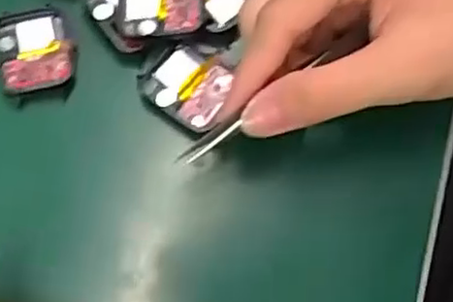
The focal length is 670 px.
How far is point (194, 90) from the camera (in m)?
0.319
